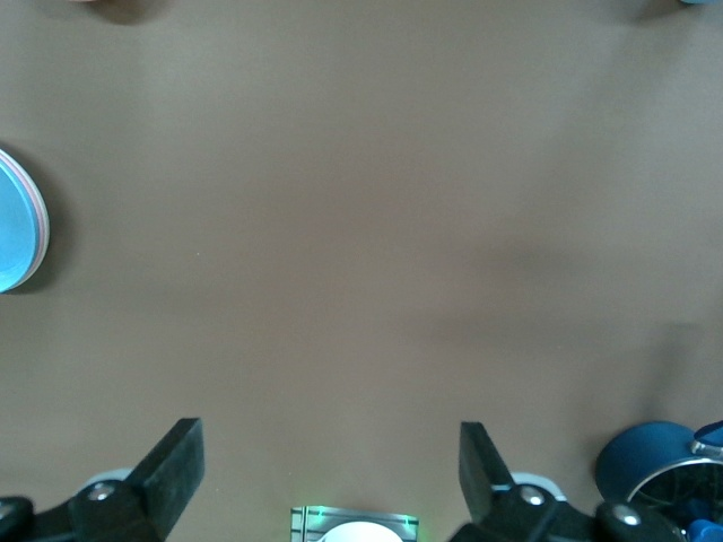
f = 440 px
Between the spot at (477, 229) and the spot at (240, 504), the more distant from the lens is the spot at (240, 504).
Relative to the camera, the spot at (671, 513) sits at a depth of 55.2 centimetres.
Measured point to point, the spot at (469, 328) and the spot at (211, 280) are 34.0 centimetres apart.
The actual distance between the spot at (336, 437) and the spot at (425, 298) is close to 24.6 centimetres.
